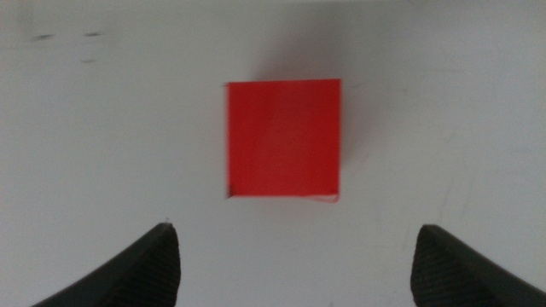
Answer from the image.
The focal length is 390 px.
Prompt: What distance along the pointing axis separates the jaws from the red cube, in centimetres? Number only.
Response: 6.2

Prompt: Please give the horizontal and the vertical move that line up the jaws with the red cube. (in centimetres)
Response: 0.2 left; 2.9 up

